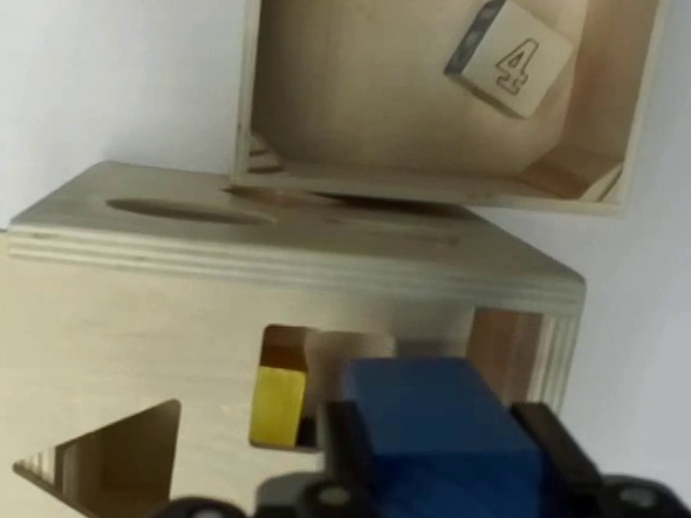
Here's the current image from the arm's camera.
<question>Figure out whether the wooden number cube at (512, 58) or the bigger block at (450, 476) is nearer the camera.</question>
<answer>The bigger block is in front.</answer>
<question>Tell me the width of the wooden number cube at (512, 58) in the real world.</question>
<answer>3.6 centimeters wide.</answer>
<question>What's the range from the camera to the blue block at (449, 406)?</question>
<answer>It's about 16.1 centimeters away.</answer>
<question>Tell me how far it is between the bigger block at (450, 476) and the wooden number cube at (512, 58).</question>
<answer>Best guess: 20.9 centimeters.</answer>
